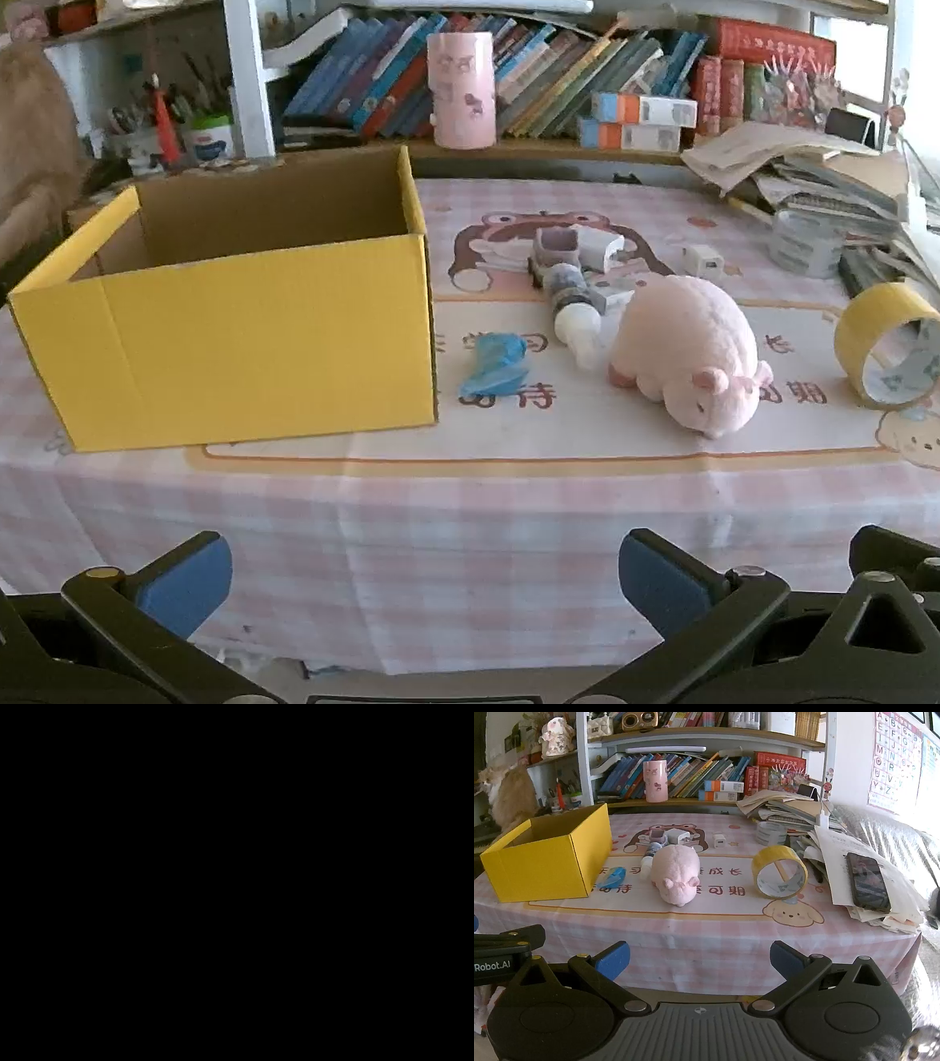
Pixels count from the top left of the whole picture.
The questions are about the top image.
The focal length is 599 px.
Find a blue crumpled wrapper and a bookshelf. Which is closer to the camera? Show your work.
Blue crumpled wrapper: at (494, 367), depth ~ 36.3 cm
Bookshelf: at (545, 80), depth ~ 77.6 cm
Depths: 36.3 < 77.6
Closer: blue crumpled wrapper
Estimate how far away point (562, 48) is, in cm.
74.8
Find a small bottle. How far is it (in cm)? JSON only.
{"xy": [573, 311], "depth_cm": 39.9}
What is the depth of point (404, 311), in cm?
30.7
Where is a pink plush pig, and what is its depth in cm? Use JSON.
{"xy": [690, 356], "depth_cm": 30.8}
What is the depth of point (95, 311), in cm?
28.8
